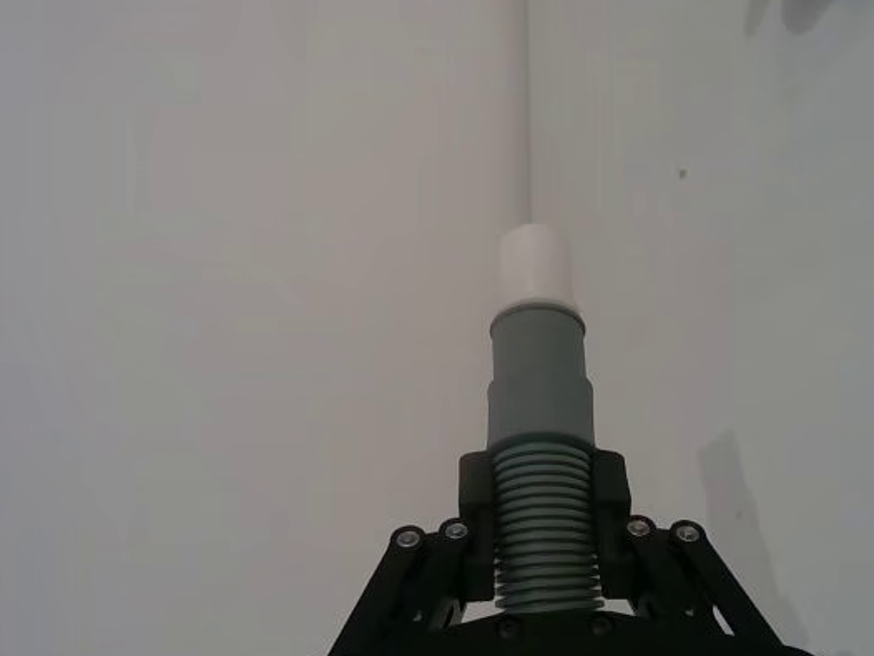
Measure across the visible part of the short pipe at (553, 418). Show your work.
Physical size ≈ 2.5 cm
Opposite edges: (489, 421), (592, 417)
Size in the image = √((592 − 489)² + (421 − 417)²) = 103 px
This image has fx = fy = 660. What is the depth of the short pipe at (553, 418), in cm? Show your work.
Depth = focal length × physical size / size in the image = 660 × 2.5 / 103 = 16.0 cm
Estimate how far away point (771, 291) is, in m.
0.24
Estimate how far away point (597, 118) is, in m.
0.36
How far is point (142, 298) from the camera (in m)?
0.40
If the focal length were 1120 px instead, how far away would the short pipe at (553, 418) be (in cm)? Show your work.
Depth = focal length × physical size / size in the image = 1120 × 2.5 / 103 = 27.2 cm
